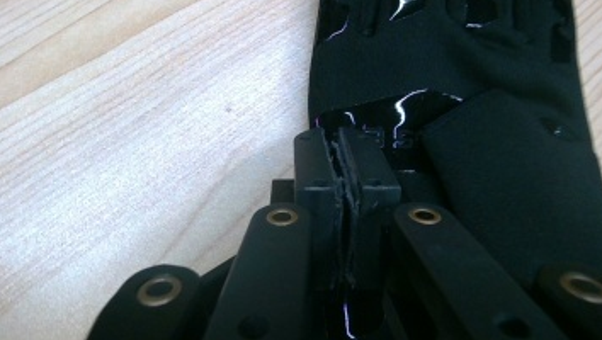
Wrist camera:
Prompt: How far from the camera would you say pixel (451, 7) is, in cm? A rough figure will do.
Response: approximately 10 cm

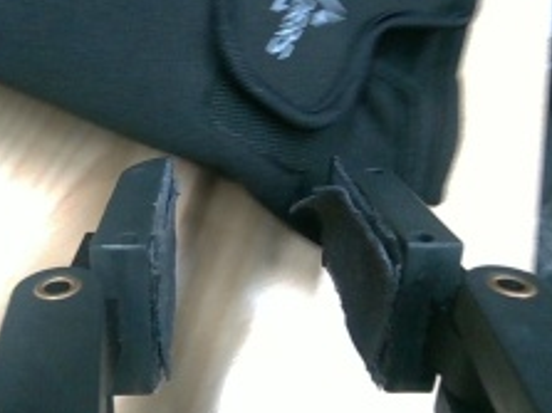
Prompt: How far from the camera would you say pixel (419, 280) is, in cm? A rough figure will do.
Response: approximately 8 cm

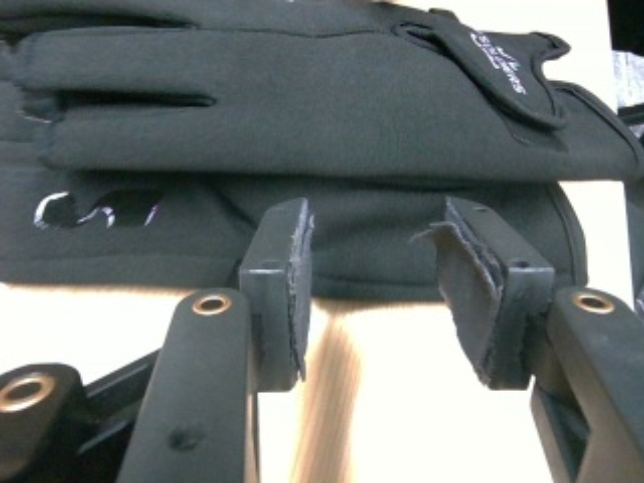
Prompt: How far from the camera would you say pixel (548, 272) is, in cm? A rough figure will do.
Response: approximately 7 cm

